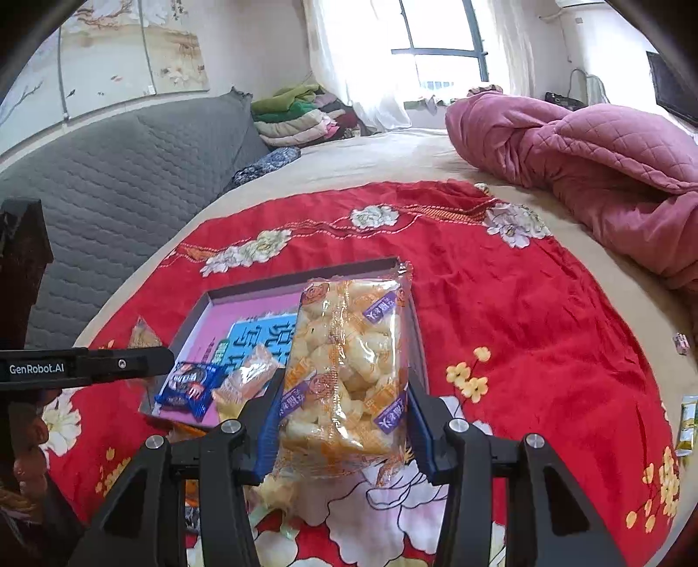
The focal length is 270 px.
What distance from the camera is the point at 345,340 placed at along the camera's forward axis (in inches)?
4.11

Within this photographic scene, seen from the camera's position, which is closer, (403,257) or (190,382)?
(190,382)

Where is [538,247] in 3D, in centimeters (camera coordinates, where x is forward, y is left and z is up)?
(35.2, -31.8, 9.4)

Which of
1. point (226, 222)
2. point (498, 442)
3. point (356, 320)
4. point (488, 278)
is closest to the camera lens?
point (498, 442)

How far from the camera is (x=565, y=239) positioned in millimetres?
357

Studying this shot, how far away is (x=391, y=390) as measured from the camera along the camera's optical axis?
9.2cm

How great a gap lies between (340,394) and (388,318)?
0.04 m

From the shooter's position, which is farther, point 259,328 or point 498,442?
point 259,328

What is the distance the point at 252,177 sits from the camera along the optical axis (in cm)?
114.1

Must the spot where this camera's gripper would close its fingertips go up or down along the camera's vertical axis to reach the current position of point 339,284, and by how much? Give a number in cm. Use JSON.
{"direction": "up", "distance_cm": 4.6}

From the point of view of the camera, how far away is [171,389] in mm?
242

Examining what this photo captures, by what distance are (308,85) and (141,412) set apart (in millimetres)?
2209

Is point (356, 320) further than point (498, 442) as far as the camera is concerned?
Yes

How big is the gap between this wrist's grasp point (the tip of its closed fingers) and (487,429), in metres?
0.13

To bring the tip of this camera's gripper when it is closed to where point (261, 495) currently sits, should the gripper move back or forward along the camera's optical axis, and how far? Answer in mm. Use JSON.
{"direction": "forward", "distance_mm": 21}

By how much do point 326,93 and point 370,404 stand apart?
8.609ft

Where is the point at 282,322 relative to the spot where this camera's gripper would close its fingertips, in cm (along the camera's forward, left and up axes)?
(20.5, 8.2, 1.4)

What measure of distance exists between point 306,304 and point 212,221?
2.450 feet

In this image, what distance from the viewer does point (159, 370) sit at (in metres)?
0.13

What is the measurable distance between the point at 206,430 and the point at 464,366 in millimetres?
243

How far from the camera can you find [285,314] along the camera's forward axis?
0.34 metres

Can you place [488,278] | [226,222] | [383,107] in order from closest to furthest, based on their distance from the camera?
[488,278]
[226,222]
[383,107]

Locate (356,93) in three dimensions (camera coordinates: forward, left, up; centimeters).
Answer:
(197.9, -10.2, 202.3)

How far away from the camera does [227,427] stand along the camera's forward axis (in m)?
0.07

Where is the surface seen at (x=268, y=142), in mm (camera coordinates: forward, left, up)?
(1603, 553, 1159)

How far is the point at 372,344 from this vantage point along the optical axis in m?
0.10

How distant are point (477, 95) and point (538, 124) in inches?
8.22
